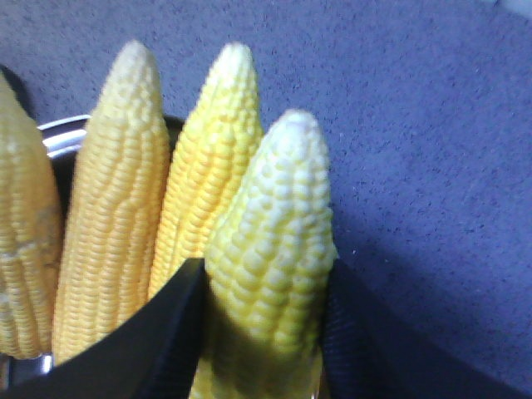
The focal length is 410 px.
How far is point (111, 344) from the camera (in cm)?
7.4
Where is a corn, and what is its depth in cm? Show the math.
Position in the image: (270, 251)
Endpoints: (205, 250), (331, 263)
Span in pixels = √((331 − 205)² + (263 − 250)²) = 127 px
Physical span ≈ 3.4 cm
Depth = focal length × physical span / span in pixels = 410 × 3.4 / 127 = 11.0 cm
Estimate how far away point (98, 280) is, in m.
0.200
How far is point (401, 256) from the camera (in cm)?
31.8
